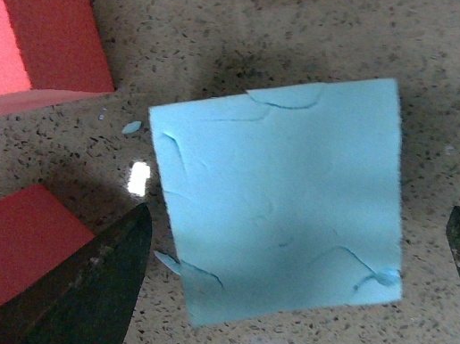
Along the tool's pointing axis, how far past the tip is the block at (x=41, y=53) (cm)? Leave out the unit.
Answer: 1.2
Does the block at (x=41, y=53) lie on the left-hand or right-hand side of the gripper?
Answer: left
